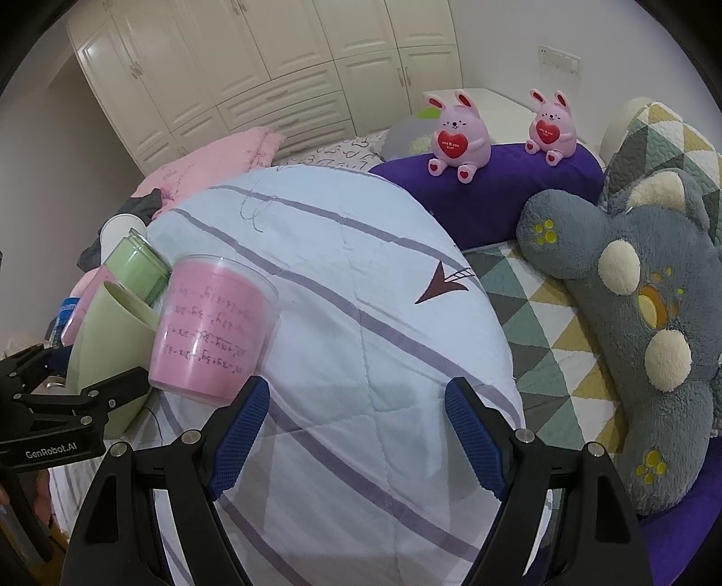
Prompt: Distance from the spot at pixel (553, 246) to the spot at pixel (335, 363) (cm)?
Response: Roughly 50.0 centimeters in a straight line.

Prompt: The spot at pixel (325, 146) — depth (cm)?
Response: Somewhere near 164.9 centimeters.

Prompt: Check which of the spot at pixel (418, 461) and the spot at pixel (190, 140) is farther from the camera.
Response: That's the spot at pixel (190, 140).

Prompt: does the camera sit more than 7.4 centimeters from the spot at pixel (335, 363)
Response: yes

